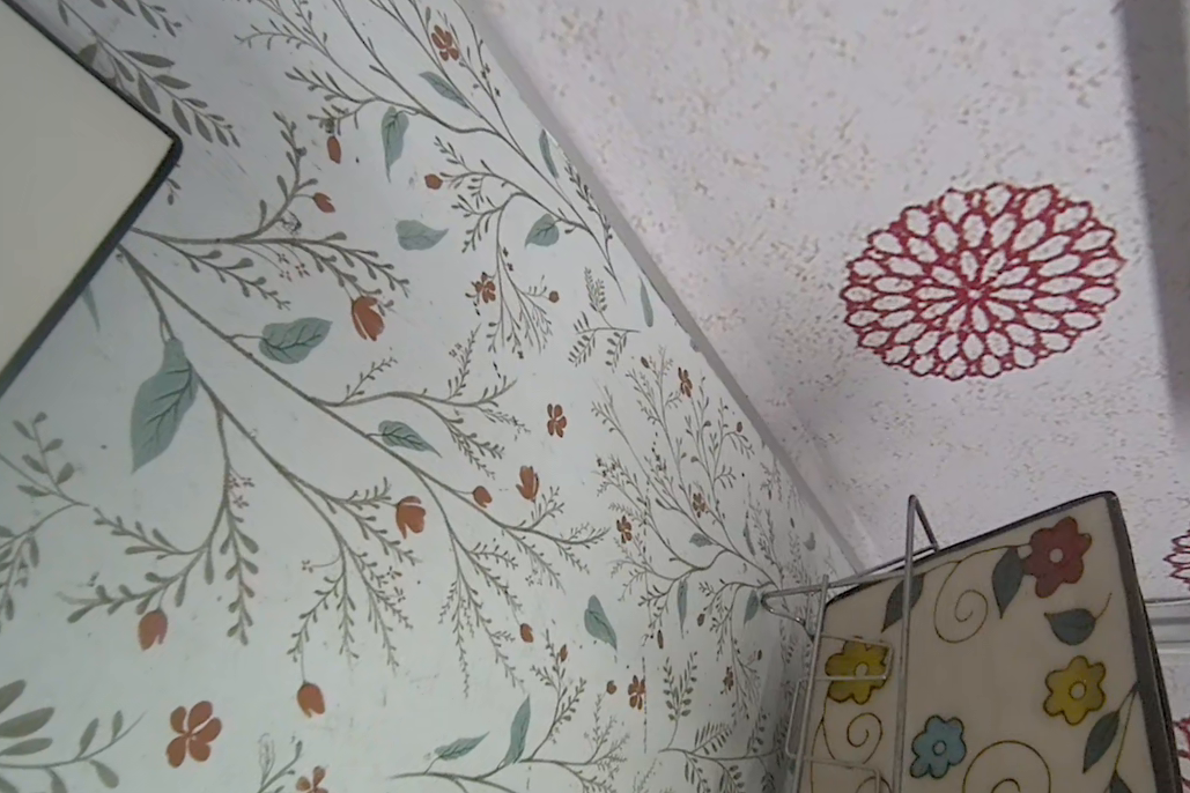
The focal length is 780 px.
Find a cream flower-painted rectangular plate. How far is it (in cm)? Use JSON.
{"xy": [1035, 763], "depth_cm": 38.5}
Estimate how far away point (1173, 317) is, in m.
0.510
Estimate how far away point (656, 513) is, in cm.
45.9
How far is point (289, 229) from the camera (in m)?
0.283
